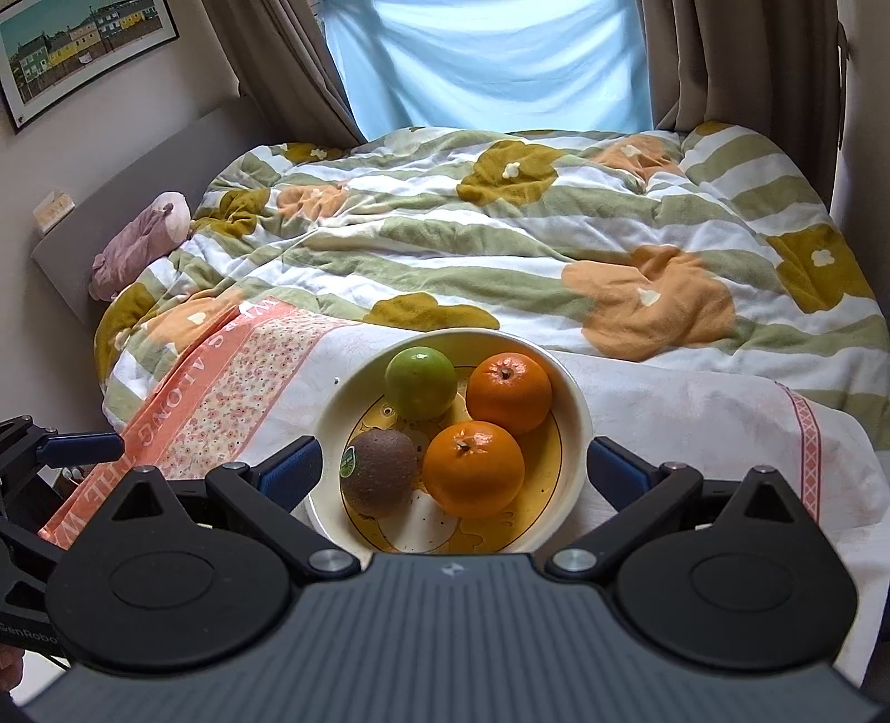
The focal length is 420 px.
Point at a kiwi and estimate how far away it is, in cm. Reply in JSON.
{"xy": [378, 465], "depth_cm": 24.9}
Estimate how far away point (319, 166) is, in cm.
129.1
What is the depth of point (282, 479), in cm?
10.2
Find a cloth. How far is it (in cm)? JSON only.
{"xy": [505, 66], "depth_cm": 119.8}
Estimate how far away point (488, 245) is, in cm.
77.4
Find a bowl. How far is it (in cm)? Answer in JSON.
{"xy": [554, 450], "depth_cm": 26.7}
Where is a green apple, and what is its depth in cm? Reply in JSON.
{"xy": [421, 377], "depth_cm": 28.8}
